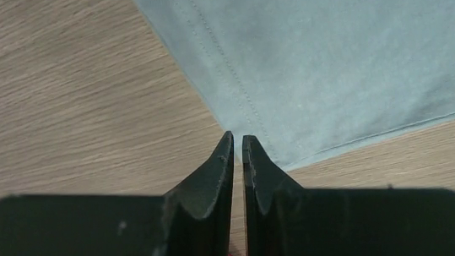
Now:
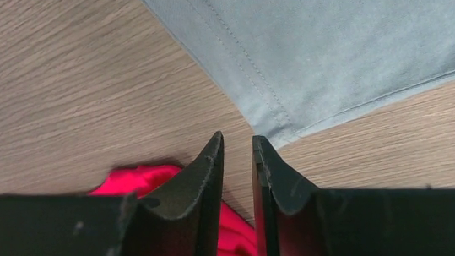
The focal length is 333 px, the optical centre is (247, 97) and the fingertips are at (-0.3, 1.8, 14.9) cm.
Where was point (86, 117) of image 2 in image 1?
[105, 164]
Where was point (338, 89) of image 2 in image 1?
[321, 132]
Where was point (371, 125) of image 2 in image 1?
[348, 166]
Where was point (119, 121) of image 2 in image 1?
[136, 168]
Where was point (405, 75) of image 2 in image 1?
[377, 124]
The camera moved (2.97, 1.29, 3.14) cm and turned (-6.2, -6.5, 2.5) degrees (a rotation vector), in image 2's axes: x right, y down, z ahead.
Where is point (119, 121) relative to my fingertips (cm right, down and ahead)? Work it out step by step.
In image 1: (136, 168)
Lens distortion: small
With the camera's turn undone = (136, 168) rotated by (6.2, 6.5, -2.5) degrees = (180, 133)
Parallax in x = 180 − 119 = 61 px
Pixels from centre = 180 − 247 = -67 px
Depth = (focal length × move right − pixels from centre × move ahead) / parallax = (333 × 2.97 − (-67) × 3.14) / 61 = (989.01 − (-210.38)) / 61 = 1199.39 / 61 = 19.7 cm
Right of the camera = (x − centre x) × depth / focal length = (119 − 247) × 19.7 / 333 = -7.6 cm
Down from the camera = (y − centre y) × depth / focal length = (121 − 97) × 19.7 / 333 = 1.4 cm
Offset = (right, down, depth) − fingertips = (-7.6, 1.4, 19.7) − (-0.3, 1.8, 14.9) = (-7.3, -0.4, 4.8) cm
If I closed now, would that point be between the fingertips? no
